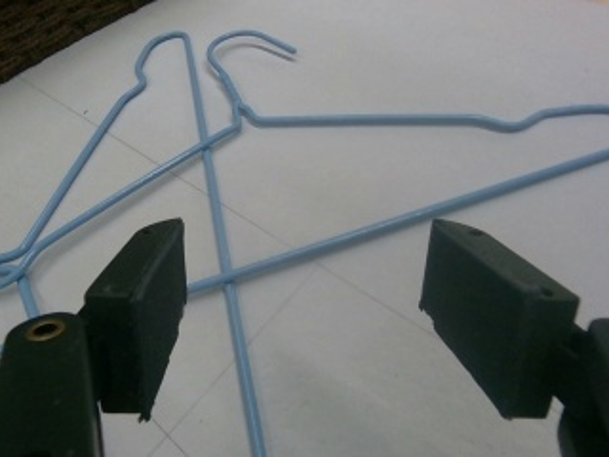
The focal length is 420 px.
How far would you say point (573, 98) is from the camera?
0.26m

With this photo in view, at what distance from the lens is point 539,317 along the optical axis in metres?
0.07

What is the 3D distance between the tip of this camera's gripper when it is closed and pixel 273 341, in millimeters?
70

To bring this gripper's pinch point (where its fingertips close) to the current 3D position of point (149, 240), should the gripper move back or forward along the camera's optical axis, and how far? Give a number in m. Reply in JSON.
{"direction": "back", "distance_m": 0.026}

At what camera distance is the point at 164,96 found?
10.81 inches

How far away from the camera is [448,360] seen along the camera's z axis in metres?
0.16

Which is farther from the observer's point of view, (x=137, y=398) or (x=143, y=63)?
(x=143, y=63)

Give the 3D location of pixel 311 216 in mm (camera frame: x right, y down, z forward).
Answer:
(3, -6, 209)

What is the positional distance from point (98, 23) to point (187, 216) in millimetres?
234

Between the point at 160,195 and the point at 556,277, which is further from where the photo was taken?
the point at 160,195

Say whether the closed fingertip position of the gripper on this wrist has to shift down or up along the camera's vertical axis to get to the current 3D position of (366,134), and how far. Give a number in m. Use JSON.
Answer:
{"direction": "up", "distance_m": 0.061}

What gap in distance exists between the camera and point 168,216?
0.21m

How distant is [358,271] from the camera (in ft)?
0.62

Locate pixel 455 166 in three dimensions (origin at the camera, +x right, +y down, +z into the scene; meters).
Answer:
(0.079, -0.033, 0.226)

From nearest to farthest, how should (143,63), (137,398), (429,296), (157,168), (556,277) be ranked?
(137,398)
(429,296)
(556,277)
(157,168)
(143,63)

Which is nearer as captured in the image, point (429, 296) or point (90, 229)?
point (429, 296)

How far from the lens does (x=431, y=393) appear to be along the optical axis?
0.16 metres

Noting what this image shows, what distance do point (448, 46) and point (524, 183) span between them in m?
0.13

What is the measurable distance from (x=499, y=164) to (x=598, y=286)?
0.07 m

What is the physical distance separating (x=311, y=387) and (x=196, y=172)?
133 millimetres

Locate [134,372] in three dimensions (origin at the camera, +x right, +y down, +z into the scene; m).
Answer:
(-0.029, 0.025, 0.069)

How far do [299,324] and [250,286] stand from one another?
0.03 m

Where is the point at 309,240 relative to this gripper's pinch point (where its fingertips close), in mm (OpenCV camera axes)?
(3, 0, 87)

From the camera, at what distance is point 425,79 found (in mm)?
274

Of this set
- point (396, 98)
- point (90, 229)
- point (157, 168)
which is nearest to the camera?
point (90, 229)

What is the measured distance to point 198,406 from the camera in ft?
0.50

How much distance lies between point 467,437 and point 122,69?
0.31m
